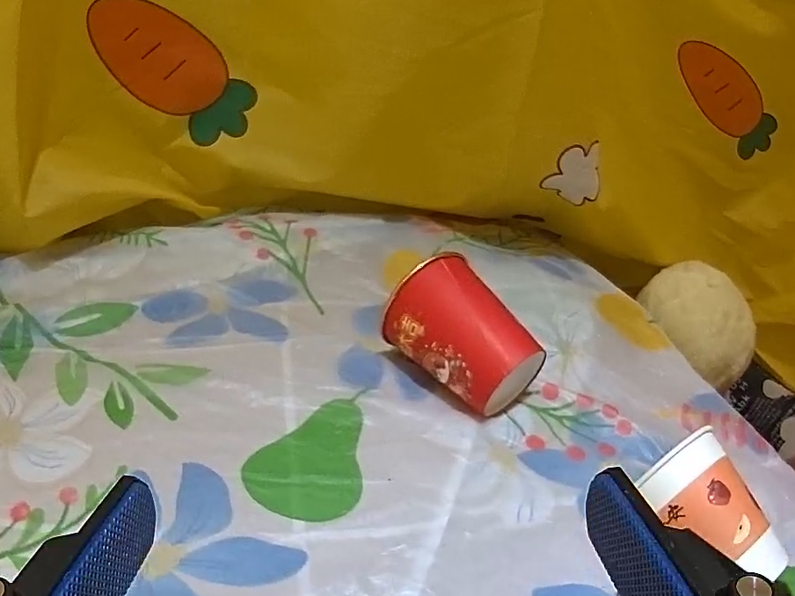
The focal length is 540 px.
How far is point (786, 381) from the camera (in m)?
0.53
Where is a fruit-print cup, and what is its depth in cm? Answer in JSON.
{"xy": [696, 492], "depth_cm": 19.5}
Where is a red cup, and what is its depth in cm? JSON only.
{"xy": [443, 317], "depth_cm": 30.3}
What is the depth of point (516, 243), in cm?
48.7
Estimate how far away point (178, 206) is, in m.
0.43
